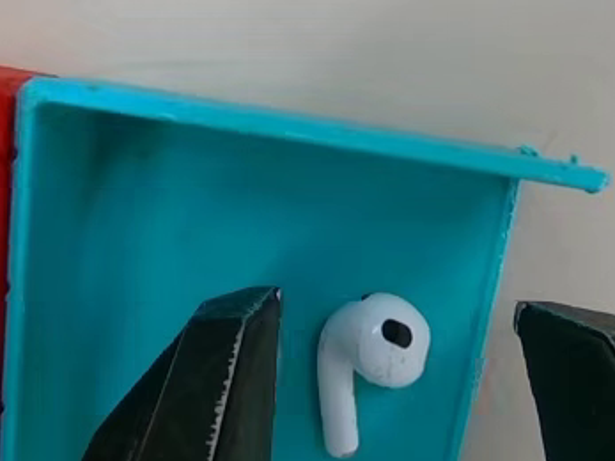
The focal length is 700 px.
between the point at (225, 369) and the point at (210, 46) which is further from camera point at (210, 46)
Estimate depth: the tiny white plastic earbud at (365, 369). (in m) 0.110
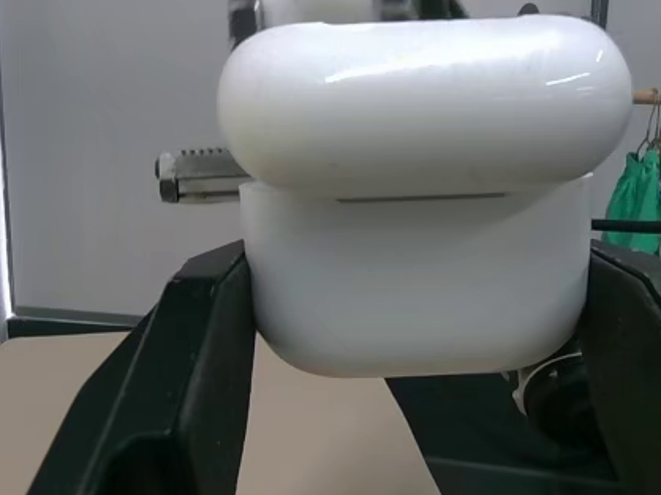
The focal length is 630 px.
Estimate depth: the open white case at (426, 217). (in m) 0.083
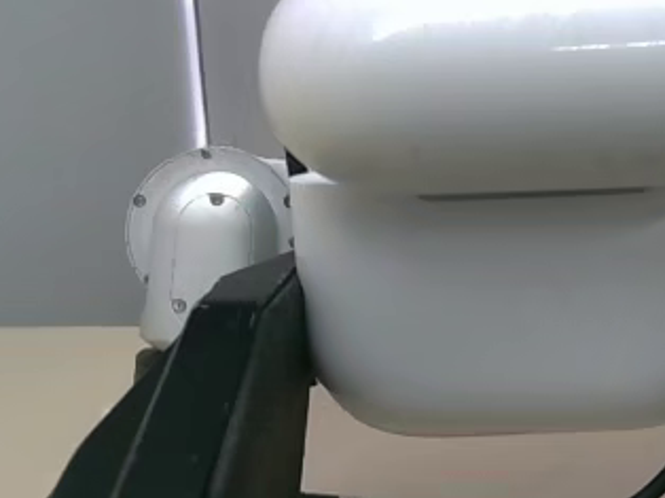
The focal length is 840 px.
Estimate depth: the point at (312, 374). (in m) 0.098
